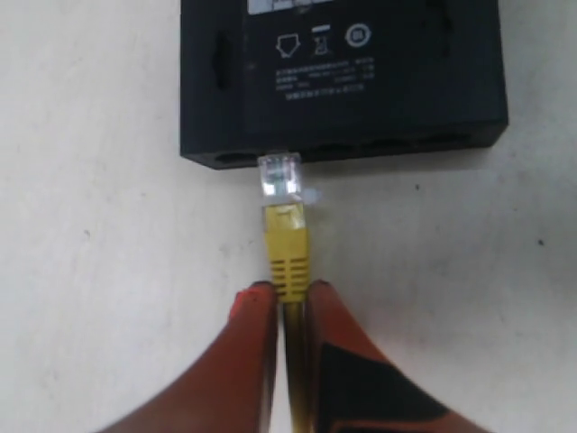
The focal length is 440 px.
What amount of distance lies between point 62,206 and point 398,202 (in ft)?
0.358

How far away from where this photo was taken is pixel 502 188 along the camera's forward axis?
0.371 ft

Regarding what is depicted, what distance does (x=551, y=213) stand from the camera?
110 millimetres

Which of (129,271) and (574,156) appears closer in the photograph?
(574,156)

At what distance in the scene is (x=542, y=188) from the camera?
0.363ft

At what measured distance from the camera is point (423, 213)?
0.386 ft

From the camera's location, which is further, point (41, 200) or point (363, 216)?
point (41, 200)

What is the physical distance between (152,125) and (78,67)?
3.8 cm

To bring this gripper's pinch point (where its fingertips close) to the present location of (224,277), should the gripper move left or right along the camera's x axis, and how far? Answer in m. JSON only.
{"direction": "left", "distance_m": 0.020}

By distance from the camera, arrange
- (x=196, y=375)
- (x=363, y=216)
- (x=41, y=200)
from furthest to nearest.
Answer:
(x=41, y=200) → (x=363, y=216) → (x=196, y=375)

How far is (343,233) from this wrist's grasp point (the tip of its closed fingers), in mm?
26

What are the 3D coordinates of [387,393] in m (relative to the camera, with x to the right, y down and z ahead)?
(0.015, 0.030, 0.069)

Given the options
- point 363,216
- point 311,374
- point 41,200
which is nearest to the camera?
point 311,374

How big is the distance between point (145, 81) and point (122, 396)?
9.9 centimetres

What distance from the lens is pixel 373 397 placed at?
68mm

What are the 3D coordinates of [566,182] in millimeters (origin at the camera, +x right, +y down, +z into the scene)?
(68, -3, 109)

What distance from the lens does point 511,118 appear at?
11.4cm

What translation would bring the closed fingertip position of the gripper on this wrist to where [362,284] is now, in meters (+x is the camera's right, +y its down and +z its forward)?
(0.019, -0.008, 0.000)

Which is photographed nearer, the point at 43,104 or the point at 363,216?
the point at 363,216

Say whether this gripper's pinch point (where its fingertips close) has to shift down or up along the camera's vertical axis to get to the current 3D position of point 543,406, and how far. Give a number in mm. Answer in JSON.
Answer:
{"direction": "down", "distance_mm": 18}

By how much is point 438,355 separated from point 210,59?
95 millimetres

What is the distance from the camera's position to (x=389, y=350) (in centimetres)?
11.6

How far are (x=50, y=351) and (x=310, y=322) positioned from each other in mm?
97

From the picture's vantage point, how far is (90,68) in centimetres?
15.3

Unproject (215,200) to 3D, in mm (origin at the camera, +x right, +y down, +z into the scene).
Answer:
(-22, 1, 135)

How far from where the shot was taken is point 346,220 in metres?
0.123

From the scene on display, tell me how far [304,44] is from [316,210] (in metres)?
0.045
